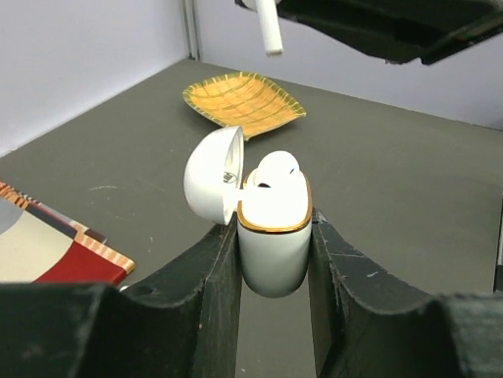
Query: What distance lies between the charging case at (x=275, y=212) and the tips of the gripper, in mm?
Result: Approximately 42 mm
